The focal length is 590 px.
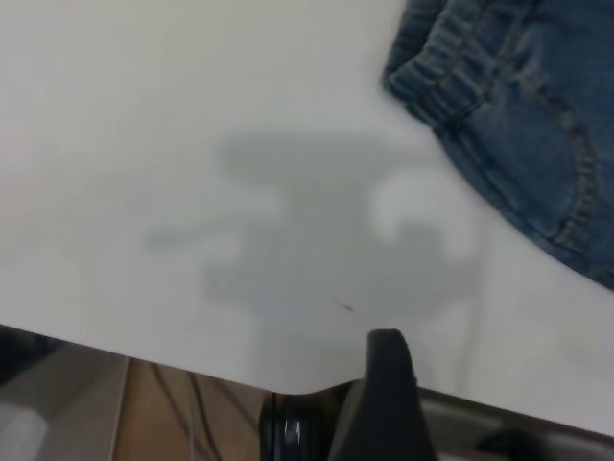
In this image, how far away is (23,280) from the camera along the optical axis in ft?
1.072

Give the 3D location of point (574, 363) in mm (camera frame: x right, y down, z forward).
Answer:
(148, 72, 338)

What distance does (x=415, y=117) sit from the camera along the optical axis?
0.329 metres

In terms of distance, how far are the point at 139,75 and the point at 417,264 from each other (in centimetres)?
19.0

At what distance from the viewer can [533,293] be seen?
13.30 inches

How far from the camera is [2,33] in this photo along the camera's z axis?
1.080ft

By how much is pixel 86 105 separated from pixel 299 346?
18.0 cm

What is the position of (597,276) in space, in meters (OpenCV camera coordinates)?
(0.159, 0.022, 0.333)

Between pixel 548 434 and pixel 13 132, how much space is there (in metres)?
0.345

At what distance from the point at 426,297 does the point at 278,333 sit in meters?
0.087

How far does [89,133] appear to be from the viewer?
0.330 metres

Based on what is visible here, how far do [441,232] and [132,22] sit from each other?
21.1 centimetres

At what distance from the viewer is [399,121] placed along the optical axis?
33.8 cm

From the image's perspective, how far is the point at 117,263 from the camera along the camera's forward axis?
32.9cm

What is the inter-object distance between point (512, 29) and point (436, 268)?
0.433ft

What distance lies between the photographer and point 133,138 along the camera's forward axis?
331 mm

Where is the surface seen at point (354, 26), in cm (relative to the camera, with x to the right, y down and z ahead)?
(2.3, -12.1, 33.8)

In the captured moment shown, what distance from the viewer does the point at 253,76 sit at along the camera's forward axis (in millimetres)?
335
